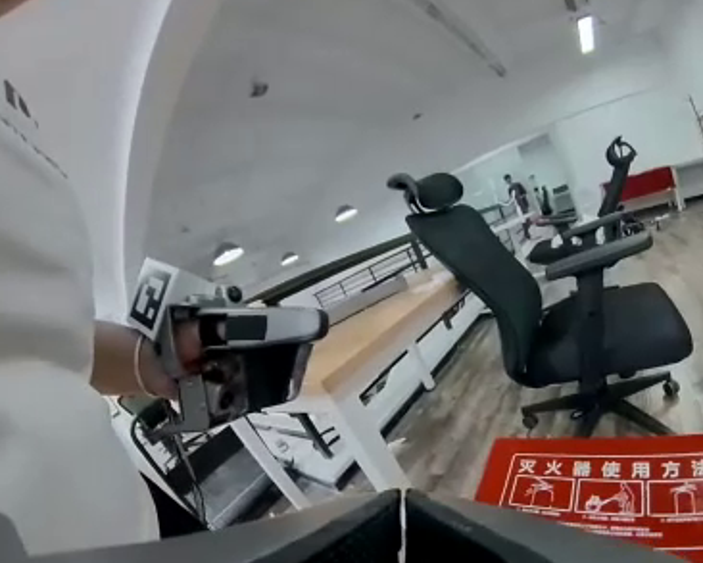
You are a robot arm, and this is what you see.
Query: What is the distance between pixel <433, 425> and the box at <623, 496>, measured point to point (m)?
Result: 1.31 m
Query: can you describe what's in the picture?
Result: a tilted view of a bright room with black office chairs, a long wooden-topped table, a red fire extinguisher sign with chinese text, and a person in white holding a handheld device.
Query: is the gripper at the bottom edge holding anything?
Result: no, nothing
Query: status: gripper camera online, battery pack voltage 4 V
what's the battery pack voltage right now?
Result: 4 V
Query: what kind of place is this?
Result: an office or workshop-like room
